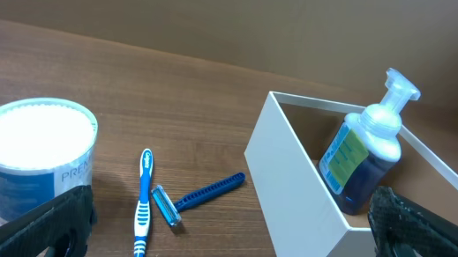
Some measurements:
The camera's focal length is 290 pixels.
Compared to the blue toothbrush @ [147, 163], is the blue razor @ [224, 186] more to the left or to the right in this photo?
Right.
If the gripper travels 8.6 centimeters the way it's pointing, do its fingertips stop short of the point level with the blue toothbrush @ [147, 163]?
Yes.
